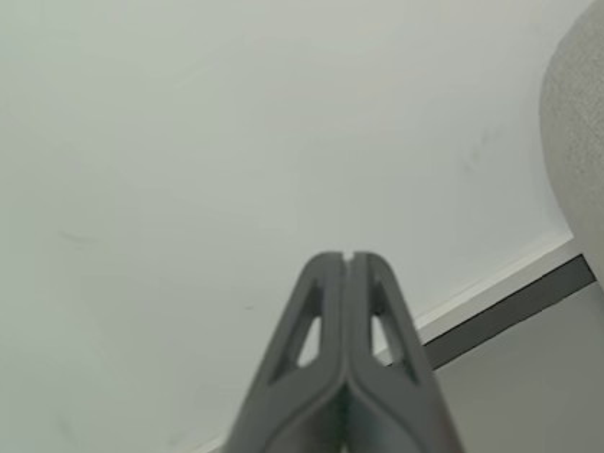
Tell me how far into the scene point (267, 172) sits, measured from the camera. approx. 66.3 centimetres
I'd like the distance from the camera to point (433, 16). approx. 58.2 centimetres
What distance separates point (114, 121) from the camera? approx. 63.6 centimetres
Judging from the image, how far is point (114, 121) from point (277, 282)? approx. 22.6 centimetres
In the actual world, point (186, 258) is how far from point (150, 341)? approx. 11.7 centimetres
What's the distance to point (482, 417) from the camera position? approx. 70.6 centimetres
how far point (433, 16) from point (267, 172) approx. 20.7 centimetres
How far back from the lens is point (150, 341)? approx. 76.9 centimetres
